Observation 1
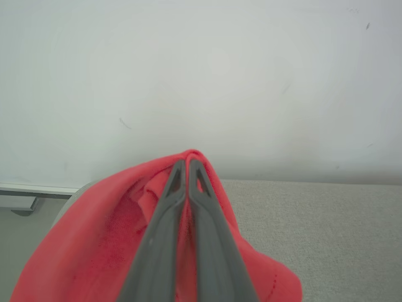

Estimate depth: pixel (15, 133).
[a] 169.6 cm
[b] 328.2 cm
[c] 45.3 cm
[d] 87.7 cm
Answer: [c] 45.3 cm
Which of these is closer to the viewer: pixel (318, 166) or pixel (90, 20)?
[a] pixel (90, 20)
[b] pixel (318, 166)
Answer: [a] pixel (90, 20)
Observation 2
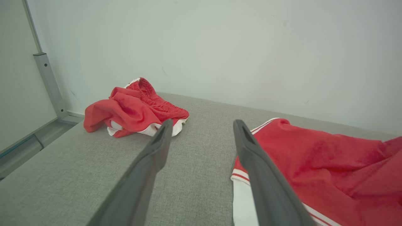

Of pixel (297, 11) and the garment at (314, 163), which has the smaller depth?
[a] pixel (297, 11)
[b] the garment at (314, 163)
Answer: [b] the garment at (314, 163)
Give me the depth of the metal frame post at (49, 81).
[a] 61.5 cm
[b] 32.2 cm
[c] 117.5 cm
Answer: [a] 61.5 cm
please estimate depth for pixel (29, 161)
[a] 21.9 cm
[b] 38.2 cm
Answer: [a] 21.9 cm
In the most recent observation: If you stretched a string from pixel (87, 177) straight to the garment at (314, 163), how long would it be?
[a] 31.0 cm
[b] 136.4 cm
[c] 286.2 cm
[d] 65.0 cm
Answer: [a] 31.0 cm
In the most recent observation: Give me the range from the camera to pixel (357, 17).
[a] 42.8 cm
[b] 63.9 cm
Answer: [a] 42.8 cm
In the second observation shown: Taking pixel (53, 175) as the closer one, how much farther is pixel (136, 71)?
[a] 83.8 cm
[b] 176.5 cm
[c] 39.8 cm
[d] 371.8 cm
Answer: [c] 39.8 cm
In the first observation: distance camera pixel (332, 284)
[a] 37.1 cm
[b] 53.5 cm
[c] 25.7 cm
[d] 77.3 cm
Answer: [c] 25.7 cm
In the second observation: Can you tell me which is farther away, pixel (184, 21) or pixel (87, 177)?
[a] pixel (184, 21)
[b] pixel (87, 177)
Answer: [a] pixel (184, 21)
